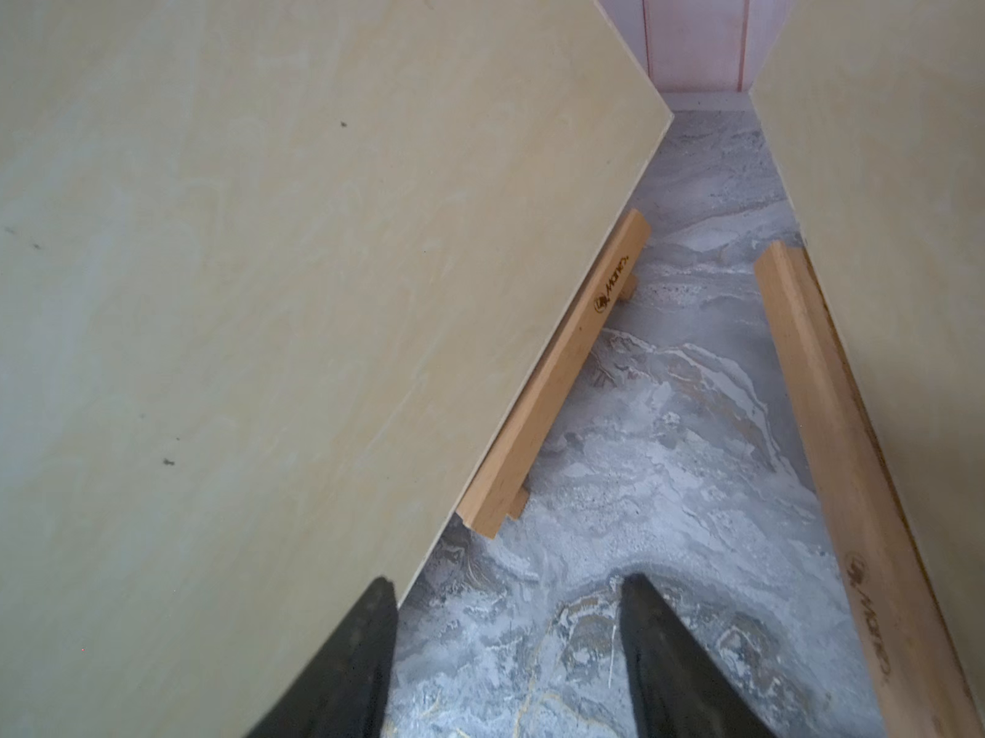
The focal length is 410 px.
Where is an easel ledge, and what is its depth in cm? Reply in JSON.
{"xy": [558, 371], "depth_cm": 23.0}
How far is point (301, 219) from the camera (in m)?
0.17
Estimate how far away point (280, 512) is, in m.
0.19
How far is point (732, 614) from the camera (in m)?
0.20
